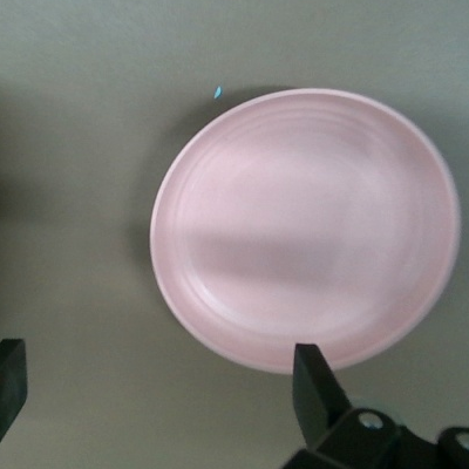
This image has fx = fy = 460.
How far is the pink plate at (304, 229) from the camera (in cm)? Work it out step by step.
Physical size ≈ 20.4 cm
Edges: (150, 231), (460, 231)
Size in the image = 460 - 150 = 310 px
Depth = focal length * physical size / size in the image = 460 * 20.4 / 310 = 30.3 cm
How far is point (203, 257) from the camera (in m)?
0.326
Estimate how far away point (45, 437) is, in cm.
38.1
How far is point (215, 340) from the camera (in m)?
0.328
